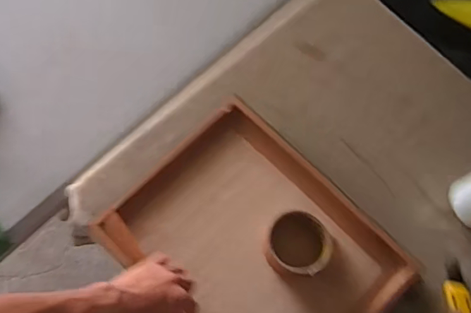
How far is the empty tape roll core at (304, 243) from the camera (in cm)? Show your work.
Edge pixels: (266, 244), (333, 244)
Actual size: about 9.3 cm
Apparent size = 333 - 266 = 67 px
Focal length: about 490 px
Depth = focal length * actual size / apparent size = 490 * 9.3 / 67 = 68.0 cm
